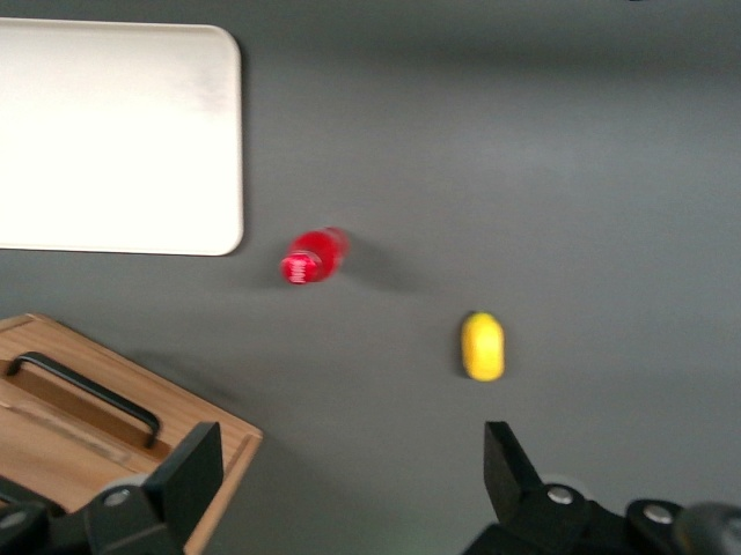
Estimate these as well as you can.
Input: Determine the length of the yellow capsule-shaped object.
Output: Roughly 8.3 cm.
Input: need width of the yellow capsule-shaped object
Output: Roughly 4.9 cm.
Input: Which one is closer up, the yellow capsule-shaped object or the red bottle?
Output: The red bottle.
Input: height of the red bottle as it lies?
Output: Roughly 18.3 cm.
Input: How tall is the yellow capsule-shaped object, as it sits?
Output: Roughly 5.2 cm.
